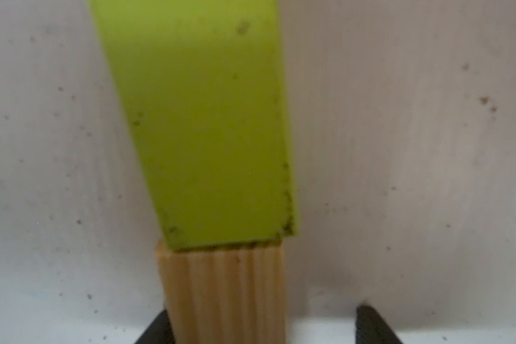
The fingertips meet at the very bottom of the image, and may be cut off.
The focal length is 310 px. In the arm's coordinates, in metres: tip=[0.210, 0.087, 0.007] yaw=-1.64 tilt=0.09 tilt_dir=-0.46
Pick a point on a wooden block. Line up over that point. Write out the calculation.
Wooden block: pixel (226, 284)
Spot straight below the gripper: (264, 330)
Error right in the picture ≈ -0.009 m
Error up in the picture ≈ 0.030 m
Picture right, in the arm's axes = (cos(yaw), sin(yaw)) = (cos(-1.64), sin(-1.64)) = (-0.069, -0.998)
Picture up, in the arm's axes = (-sin(yaw), cos(yaw)) = (0.998, -0.069)
Move = error right × picture right + error up × picture up = -0.009 × (-0.069, -0.998) + 0.030 × (0.998, -0.069) = (0.031, 0.007) m
Target = tip + move = (0.210, 0.087) + (0.031, 0.007) = (0.241, 0.094) m
Length of the move = √(0.031² + 0.007²) = 0.032 m
Lined up to begin with (within 0.02 m)? 0.032 ≥ 0.02, so no
